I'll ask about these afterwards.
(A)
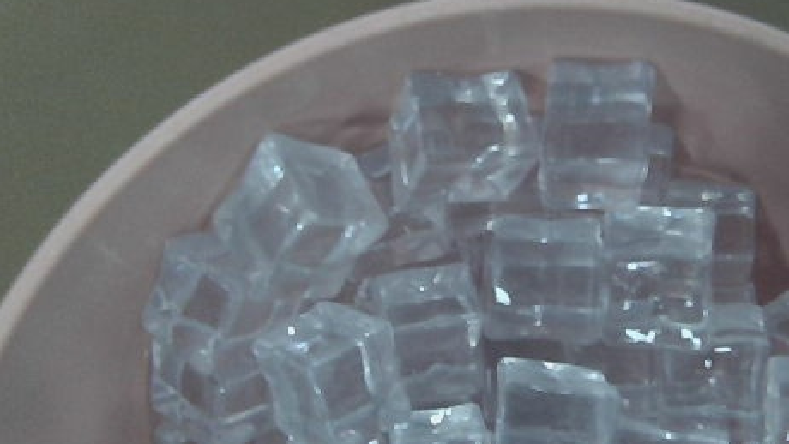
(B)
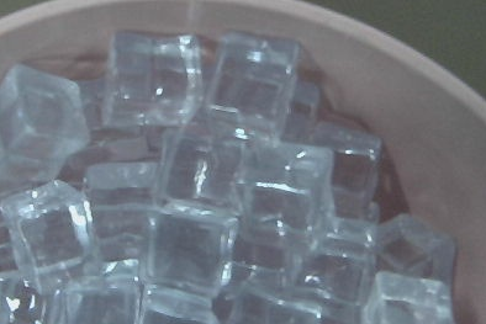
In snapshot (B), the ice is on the left.
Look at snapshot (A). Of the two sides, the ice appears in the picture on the right.
